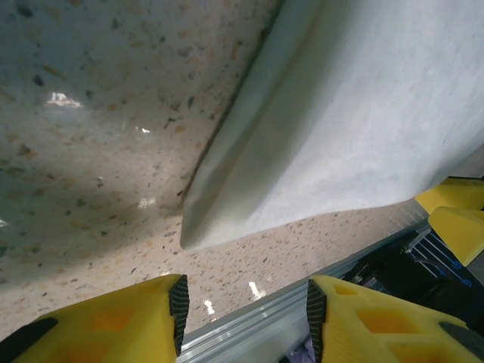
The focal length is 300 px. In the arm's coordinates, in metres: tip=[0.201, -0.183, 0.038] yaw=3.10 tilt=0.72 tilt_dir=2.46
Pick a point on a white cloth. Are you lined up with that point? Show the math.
White cloth: at (357, 111)
Going straight down, the gripper lands at: (208, 235)
Error right in the picture ~ 0.062 m
Error up in the picture ~ 0.029 m
Picture right, in the arm's axes = (cos(yaw), sin(yaw)) = (cos(3.10), sin(3.10)) = (-0.999, 0.042)
Picture up, in the arm's axes = (-sin(yaw), cos(yaw)) = (-0.042, -0.999)
Move = error right * picture right + error up * picture up = 0.062 * (-0.999, 0.042) + 0.029 * (-0.042, -0.999) = (-0.063, -0.026) m
Target = tip + move = (0.201, -0.183) + (-0.063, -0.026) = (0.138, -0.209) m
Distance to move = sqrt((-0.063)**2 + (-0.026)**2) = 0.068 m
Lined up (within 0.02 m)? 0.068 >= 0.02, so no
